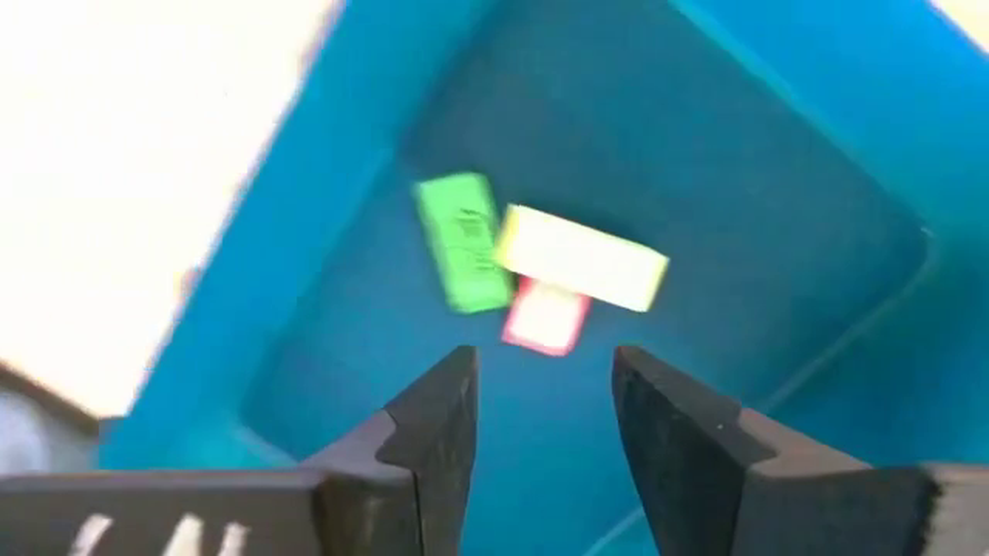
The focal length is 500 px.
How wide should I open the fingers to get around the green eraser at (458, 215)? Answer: about 0.9 in
